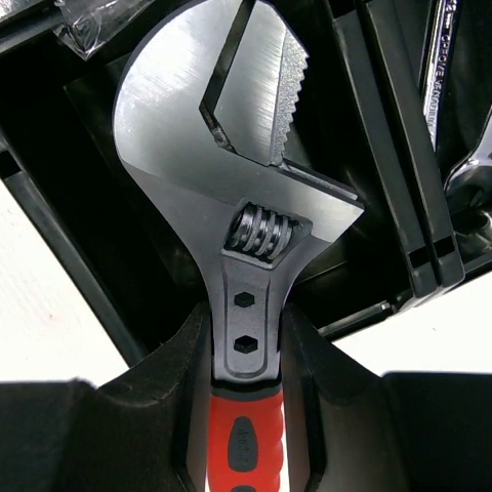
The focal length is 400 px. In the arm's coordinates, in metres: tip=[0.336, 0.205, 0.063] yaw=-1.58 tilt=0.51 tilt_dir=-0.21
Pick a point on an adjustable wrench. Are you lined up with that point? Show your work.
Adjustable wrench: pixel (210, 84)
Where the gripper would land: (245, 312)
Offset right in the picture ≈ -0.011 m
Offset up in the picture ≈ 0.076 m
Picture right, in the arm's axes = (cos(yaw), sin(yaw)) = (cos(-1.58), sin(-1.58)) = (-0.009, -1.000)
Picture up, in the arm's axes = (-sin(yaw), cos(yaw)) = (1.000, -0.009)
Move = offset right * picture right + offset up * picture up = -0.011 * (-0.009, -1.000) + 0.076 * (1.000, -0.009) = (0.076, 0.010) m
New position = tip + move = (0.336, 0.205) + (0.076, 0.010) = (0.412, 0.215) m
Distance to move = sqrt(0.076^2 + 0.010^2) = 0.077 m
Lined up (within 0.02 m)? 0.077 >= 0.02, so no
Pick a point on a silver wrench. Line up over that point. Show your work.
Silver wrench: pixel (475, 179)
Where the gripper would land: (245, 312)
Offset right in the picture ≈ 0.127 m
Offset up in the picture ≈ 0.036 m
Picture right, in the arm's axes = (cos(yaw), sin(yaw)) = (cos(-1.58), sin(-1.58)) = (-0.009, -1.000)
Picture up, in the arm's axes = (-sin(yaw), cos(yaw)) = (1.000, -0.009)
Move = offset right * picture right + offset up * picture up = 0.127 * (-0.009, -1.000) + 0.036 * (1.000, -0.009) = (0.035, -0.127) m
New position = tip + move = (0.336, 0.205) + (0.035, -0.127) = (0.371, 0.078) m
Distance to move = sqrt(0.035^2 + (-0.127)^2) = 0.132 m
Lined up to begin with (within 0.02 m)? 0.132 >= 0.02, so no
